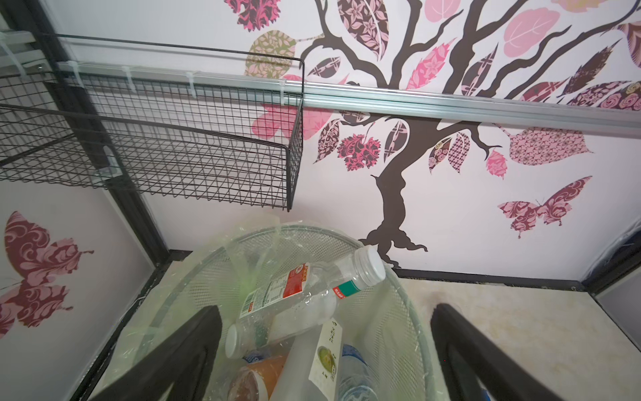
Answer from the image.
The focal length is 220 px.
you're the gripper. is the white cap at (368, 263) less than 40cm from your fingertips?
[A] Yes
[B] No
[A] Yes
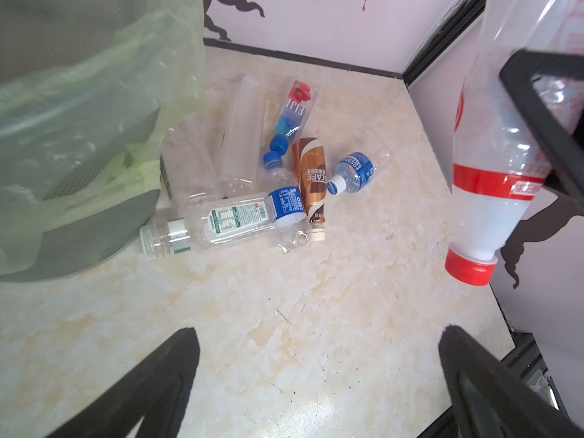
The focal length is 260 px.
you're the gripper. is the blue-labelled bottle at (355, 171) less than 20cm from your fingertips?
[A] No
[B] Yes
[A] No
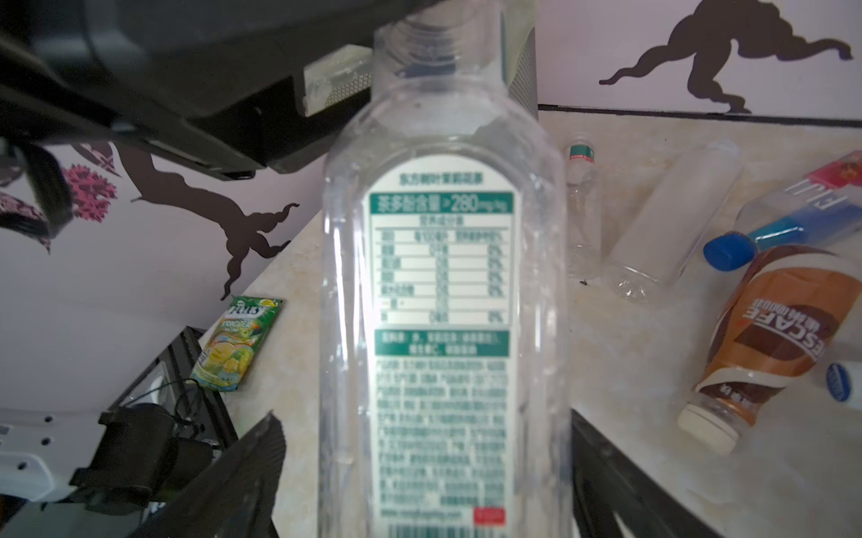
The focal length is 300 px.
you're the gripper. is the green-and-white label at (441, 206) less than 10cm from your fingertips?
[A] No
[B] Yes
[B] Yes
